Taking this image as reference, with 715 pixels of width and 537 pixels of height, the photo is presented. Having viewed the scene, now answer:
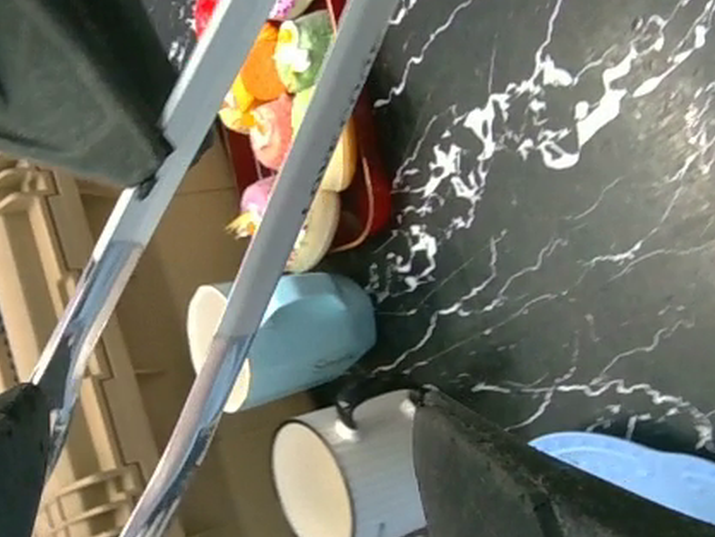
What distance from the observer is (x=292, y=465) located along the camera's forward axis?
0.451 metres

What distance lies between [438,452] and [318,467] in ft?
1.007

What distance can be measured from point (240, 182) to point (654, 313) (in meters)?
0.349

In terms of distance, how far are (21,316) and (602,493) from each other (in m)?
0.466

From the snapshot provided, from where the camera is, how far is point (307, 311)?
18.53 inches

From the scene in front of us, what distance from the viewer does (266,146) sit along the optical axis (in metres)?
0.534

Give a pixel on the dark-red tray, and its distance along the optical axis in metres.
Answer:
[366, 144], 0.479 metres

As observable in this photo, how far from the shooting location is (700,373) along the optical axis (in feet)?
1.133

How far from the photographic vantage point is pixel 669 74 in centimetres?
33.7

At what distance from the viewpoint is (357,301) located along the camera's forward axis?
0.502 metres

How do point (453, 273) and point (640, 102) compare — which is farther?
point (453, 273)

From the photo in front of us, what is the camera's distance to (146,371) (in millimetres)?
500

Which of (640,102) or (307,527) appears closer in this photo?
(640,102)

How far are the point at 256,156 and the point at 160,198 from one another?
0.398 m

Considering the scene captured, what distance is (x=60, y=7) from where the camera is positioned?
0.458 ft

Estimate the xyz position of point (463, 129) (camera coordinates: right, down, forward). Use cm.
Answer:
(5.7, -7.7, 43.2)

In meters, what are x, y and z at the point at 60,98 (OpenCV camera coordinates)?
(-0.059, -0.034, 0.142)

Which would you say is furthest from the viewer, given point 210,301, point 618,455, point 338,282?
point 338,282
